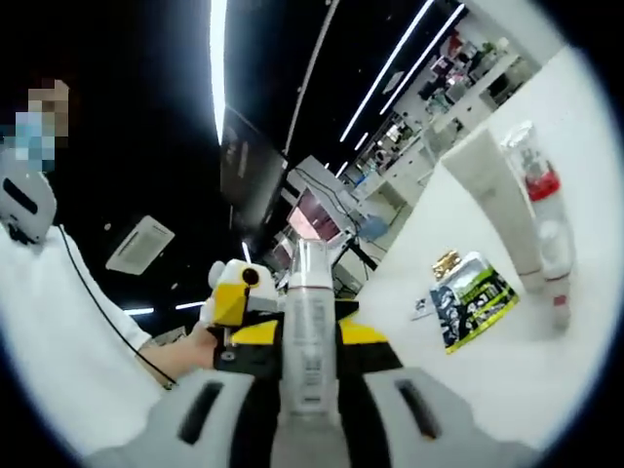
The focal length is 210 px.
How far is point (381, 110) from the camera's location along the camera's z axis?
4.557 meters

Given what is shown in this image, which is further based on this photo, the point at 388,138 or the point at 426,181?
the point at 388,138

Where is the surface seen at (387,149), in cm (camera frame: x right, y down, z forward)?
(203.2, -217.7, 478.4)

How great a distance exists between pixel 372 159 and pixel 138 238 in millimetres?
5335

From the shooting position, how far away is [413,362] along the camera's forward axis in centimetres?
21.9

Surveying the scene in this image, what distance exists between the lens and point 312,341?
0.090 metres

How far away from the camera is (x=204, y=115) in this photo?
178.2 cm

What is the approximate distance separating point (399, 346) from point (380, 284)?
10.57 inches

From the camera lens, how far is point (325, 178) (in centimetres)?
476.1

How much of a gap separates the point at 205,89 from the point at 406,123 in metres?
4.790

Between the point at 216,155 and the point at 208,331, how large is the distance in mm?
2804

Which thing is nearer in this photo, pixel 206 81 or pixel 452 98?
pixel 206 81

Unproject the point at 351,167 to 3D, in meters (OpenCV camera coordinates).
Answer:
(1.160, -1.835, 5.456)

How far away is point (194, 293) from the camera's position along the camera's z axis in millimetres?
4542

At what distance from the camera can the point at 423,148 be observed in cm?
203.4

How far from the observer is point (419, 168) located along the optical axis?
7.283 ft

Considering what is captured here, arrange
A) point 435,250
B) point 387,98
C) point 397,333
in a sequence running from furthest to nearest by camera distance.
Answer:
point 387,98
point 435,250
point 397,333
